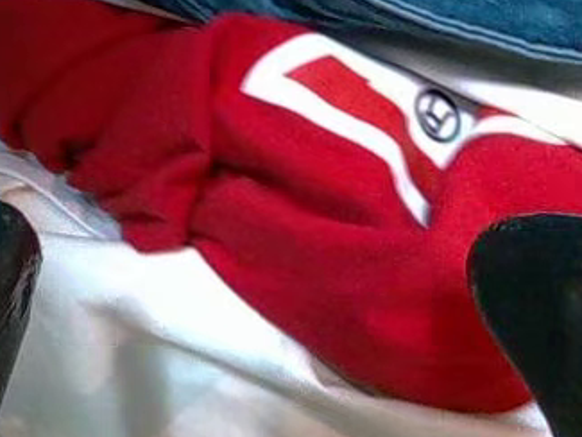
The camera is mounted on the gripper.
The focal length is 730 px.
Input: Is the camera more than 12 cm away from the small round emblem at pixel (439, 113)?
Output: yes
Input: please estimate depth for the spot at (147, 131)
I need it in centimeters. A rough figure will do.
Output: 15
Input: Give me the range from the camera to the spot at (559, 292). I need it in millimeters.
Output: 90
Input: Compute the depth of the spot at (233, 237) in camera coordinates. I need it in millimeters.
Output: 159
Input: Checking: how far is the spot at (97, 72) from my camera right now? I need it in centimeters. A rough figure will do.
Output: 17
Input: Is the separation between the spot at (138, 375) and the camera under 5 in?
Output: no
